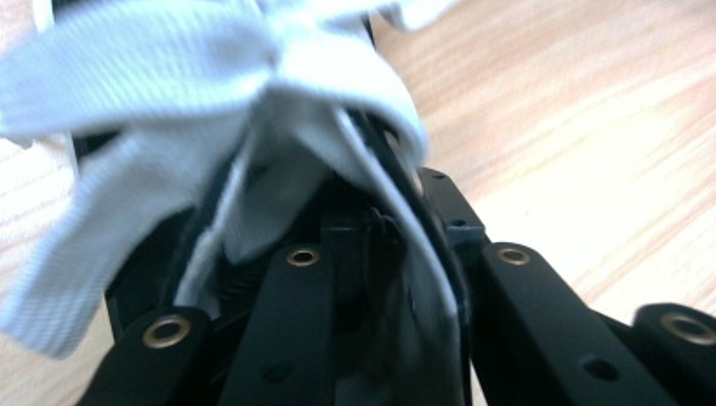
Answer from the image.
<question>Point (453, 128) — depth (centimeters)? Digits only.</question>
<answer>14.2</answer>
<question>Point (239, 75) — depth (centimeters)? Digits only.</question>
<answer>7.9</answer>
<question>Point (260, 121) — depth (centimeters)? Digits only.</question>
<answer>8.2</answer>
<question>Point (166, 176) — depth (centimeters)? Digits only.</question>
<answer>8.1</answer>
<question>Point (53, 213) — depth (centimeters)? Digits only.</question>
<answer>11.0</answer>
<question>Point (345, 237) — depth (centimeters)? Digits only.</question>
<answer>8.4</answer>
